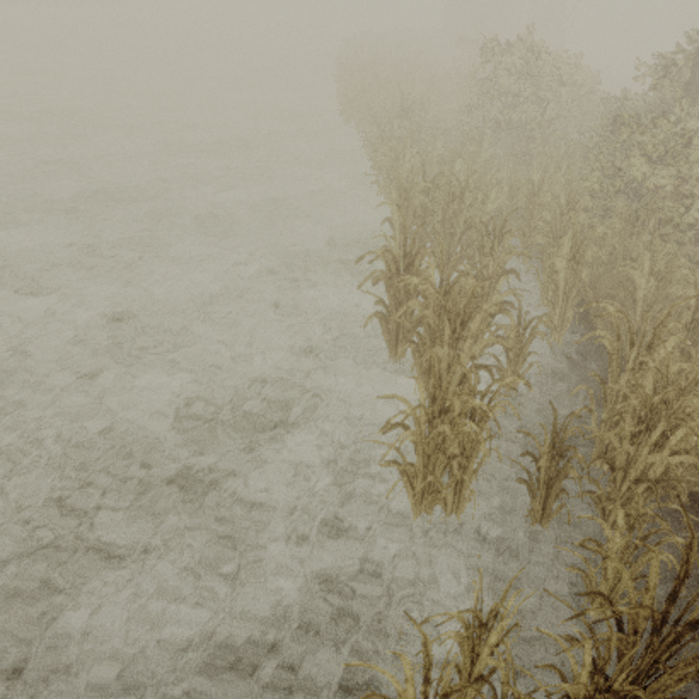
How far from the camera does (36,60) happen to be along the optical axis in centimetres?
2424

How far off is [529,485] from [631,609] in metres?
2.24

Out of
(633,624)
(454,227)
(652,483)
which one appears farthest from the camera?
(454,227)

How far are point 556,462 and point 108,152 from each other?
13284 mm

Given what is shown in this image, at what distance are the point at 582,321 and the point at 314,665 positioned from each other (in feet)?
20.3

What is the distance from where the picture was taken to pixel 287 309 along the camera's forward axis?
8084mm

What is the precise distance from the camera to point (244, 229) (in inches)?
411

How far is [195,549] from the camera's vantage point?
15.5 ft

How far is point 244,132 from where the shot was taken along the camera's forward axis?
1680 centimetres

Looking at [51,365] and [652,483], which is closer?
[652,483]

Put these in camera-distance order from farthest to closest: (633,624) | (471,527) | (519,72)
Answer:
(519,72) → (471,527) → (633,624)

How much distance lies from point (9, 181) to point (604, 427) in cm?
1186

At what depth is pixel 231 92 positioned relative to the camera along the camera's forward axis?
2216cm

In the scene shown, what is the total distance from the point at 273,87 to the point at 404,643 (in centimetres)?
2470

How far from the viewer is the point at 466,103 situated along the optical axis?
13.7 meters

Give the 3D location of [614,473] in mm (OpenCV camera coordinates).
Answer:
(2198, 1017, 4337)

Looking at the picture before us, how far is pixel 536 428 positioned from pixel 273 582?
10.7ft

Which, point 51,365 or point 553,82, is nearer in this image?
point 51,365

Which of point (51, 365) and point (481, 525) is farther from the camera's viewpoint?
point (51, 365)

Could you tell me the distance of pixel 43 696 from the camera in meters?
3.82

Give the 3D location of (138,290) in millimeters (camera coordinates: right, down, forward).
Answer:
(-2977, -868, 8209)

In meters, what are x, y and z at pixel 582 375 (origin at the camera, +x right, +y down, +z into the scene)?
(3.07, 0.34, 6.89)

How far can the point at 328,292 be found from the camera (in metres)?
8.62
